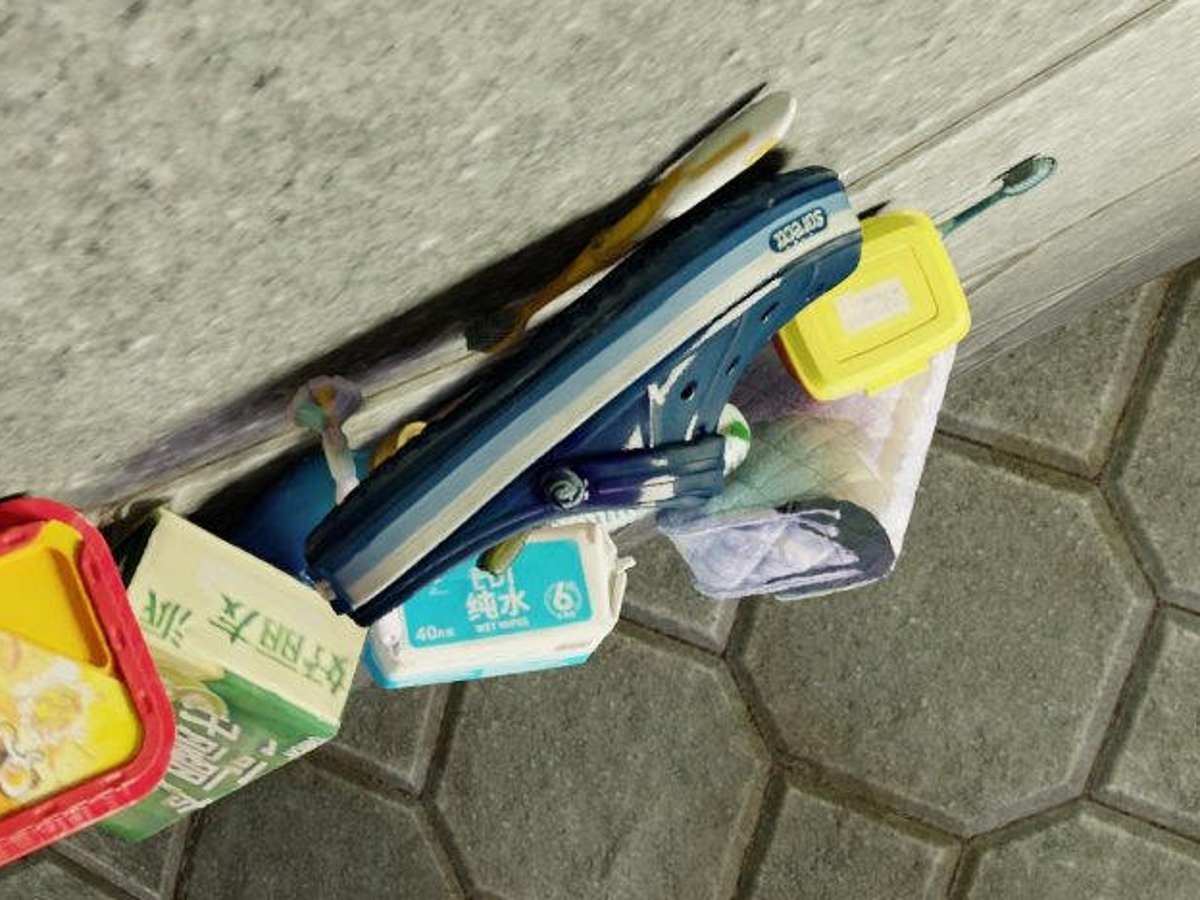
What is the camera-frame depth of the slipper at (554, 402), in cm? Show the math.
Edge pixels: (354, 620), (860, 219)
True span across the view ≈ 24.1 cm
Apparent span = sqrt((860 - 354)^2 + (620 - 219)^2) = 646 px
Focal length ≈ 1760 px
Depth = focal length * true span / apparent span = 1760 * 24.1 / 646 = 65.7 cm
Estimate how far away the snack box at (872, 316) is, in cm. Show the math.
Edge pixels: (790, 373), (944, 245)
True span across the view ≈ 10.3 cm
Apparent span = sqrt((944 - 790)^2 + (373 - 245)^2) = 200 px
Depth = focal length * true span / apparent span = 1760 * 10.3 / 200 = 90.6 cm
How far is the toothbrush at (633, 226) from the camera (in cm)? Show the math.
Edge pixels: (471, 350), (795, 96)
True span across the view ≈ 14.7 cm
Apparent span = sqrt((795 - 471)^2 + (350 - 96)^2) = 412 px
Depth = focal length * true span / apparent span = 1760 * 14.7 / 412 = 62.8 cm
